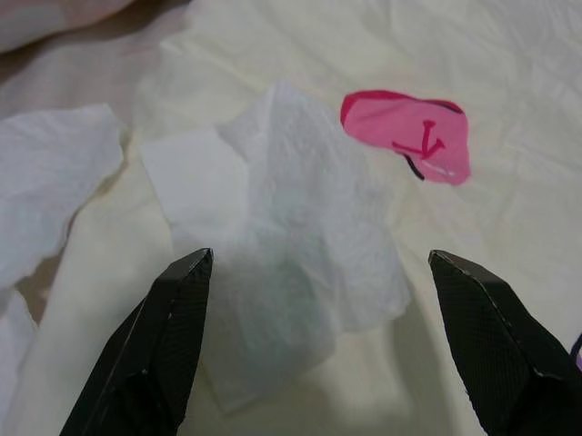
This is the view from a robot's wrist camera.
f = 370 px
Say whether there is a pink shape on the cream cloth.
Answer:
Yes, there is.
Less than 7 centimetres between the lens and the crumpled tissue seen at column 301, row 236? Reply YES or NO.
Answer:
NO
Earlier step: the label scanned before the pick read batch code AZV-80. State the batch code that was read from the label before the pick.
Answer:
AZV-80
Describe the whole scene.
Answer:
A thin, crumpled white tissue lies on cream-coloured fabric between two black gripper fingers. More white tissue-like pieces are at the left edge, and a pink patch with dark markings is on the fabric to the upper right.
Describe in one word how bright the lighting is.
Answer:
Dim
